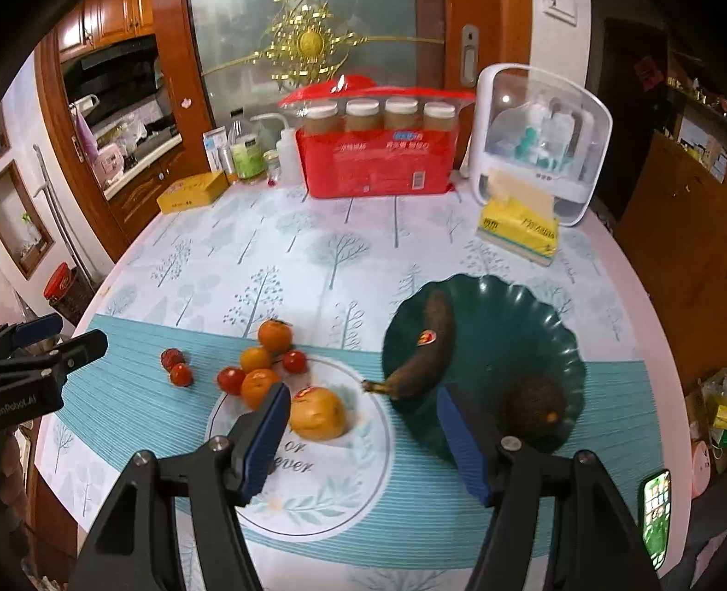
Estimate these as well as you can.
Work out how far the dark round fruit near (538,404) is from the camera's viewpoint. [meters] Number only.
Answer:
0.192
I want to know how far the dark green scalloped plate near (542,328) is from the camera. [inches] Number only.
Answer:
11.6
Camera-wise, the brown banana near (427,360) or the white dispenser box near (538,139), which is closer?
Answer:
brown banana
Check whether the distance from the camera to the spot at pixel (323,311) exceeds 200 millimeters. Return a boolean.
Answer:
True
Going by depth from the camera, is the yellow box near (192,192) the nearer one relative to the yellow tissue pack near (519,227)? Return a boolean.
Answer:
False
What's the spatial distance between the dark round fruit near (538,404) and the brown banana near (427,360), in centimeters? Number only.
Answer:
11.2
